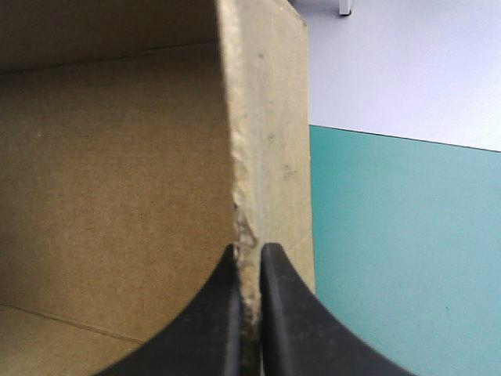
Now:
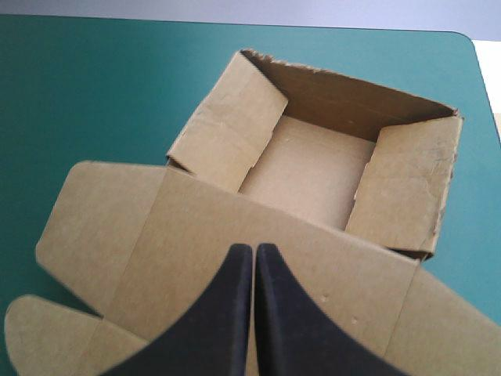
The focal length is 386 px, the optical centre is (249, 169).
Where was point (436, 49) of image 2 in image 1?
out of view
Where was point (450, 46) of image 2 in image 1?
out of view
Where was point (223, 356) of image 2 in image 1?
on the gripper
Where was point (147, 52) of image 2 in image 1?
[317, 170]
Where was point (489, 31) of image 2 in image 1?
out of view
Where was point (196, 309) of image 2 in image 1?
on the gripper
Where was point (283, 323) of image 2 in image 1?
on the gripper
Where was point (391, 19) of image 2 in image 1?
out of view
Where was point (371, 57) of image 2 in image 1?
out of view
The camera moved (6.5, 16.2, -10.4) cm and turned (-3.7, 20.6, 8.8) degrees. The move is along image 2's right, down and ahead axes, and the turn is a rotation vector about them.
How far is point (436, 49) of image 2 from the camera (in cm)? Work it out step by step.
In image 1: out of view, so can't triangulate
Depth by eye ≈ 60.6 cm
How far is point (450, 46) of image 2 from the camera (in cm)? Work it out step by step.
In image 1: out of view, so can't triangulate
Depth by eye ≈ 60.8 cm
